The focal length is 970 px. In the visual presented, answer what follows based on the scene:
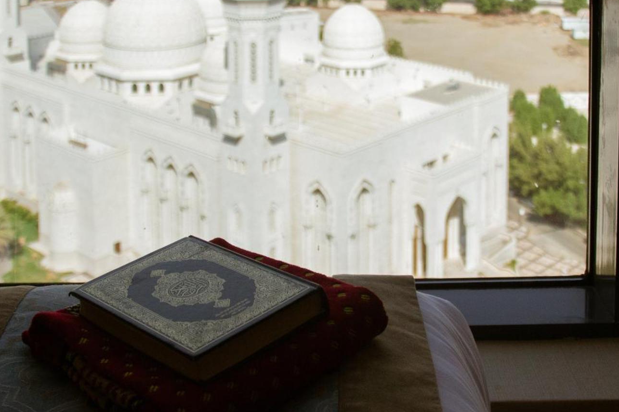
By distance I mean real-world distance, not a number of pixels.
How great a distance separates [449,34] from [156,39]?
2.24ft

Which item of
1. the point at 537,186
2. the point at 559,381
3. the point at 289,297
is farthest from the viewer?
the point at 537,186

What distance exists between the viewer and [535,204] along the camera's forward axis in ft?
7.33

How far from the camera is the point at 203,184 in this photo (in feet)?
7.92

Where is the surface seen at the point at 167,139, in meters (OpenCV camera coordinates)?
(-0.35, -0.16, 2.40)

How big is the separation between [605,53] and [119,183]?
1.21 m

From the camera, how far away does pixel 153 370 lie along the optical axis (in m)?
0.95

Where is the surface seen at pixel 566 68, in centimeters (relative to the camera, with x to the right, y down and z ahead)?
(57, -31, 214)

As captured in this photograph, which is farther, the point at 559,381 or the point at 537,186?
the point at 537,186

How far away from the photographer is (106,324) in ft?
3.47

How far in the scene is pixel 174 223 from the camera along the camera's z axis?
245 centimetres

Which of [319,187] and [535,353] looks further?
[319,187]

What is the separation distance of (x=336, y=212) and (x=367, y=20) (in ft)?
1.56

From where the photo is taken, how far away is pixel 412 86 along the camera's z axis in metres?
2.27

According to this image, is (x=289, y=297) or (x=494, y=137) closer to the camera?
(x=289, y=297)

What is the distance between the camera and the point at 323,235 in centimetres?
241

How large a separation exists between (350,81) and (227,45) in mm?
316

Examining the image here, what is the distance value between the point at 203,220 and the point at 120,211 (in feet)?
0.68

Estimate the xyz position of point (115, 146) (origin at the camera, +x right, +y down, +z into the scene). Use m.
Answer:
(-0.48, -0.15, 2.41)

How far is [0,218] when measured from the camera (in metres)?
2.38

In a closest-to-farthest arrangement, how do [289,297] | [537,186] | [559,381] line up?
[289,297] → [559,381] → [537,186]

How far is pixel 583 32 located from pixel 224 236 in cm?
99

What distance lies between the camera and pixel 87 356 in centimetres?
101
